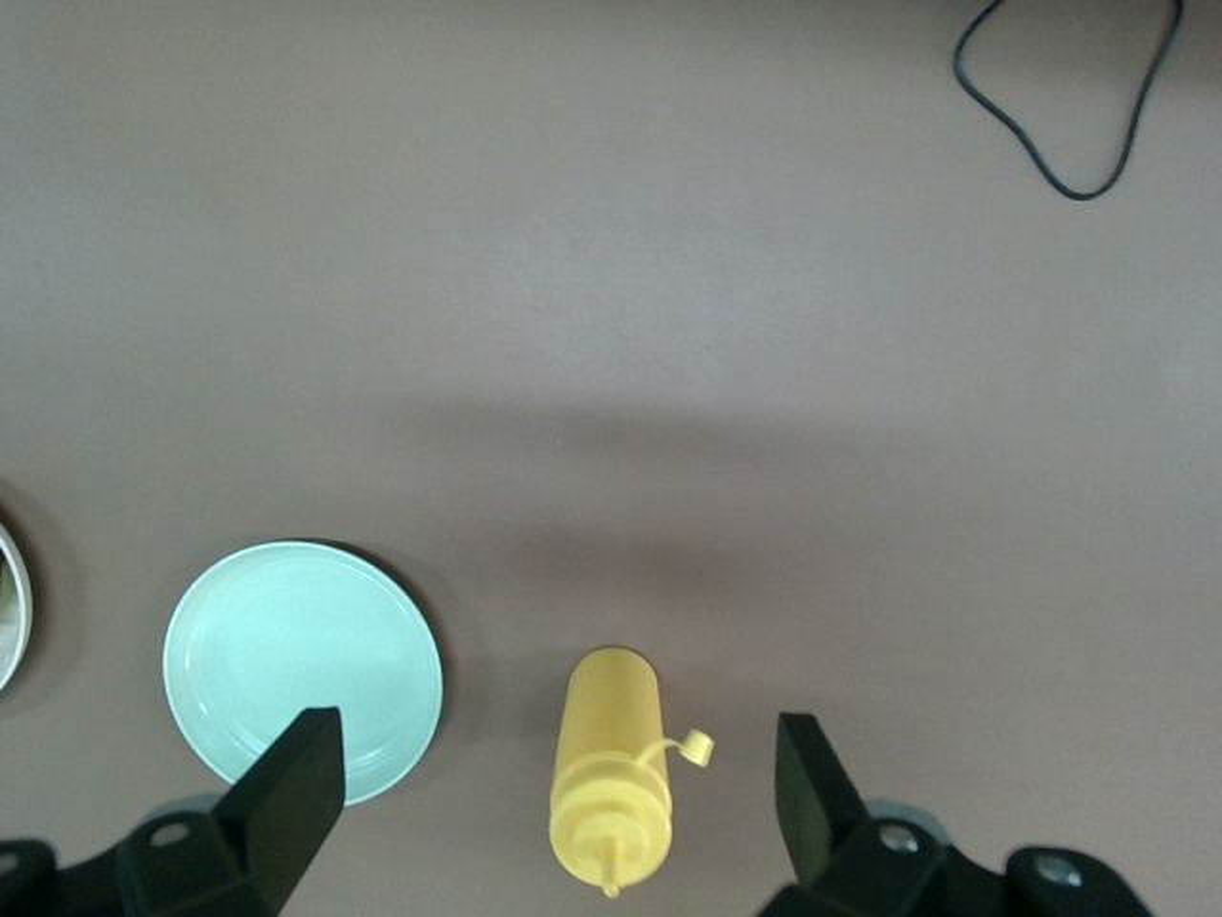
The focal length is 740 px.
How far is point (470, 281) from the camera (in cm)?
49.3
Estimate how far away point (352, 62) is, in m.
0.475
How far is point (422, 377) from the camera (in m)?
0.504
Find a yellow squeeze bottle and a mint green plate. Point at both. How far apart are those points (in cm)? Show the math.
Yellow squeeze bottle: pixel (608, 826), depth: about 36.0 cm
Mint green plate: pixel (291, 625), depth: about 52.4 cm
Gap across the image: about 23.6 cm
Depth gap = 52.4 - 36.0 = 16.4 cm
Straight-line distance = sqrt(gap across the image^2 + depth gap^2) = sqrt(23.6^2 + 16.4^2) = 28.7 cm
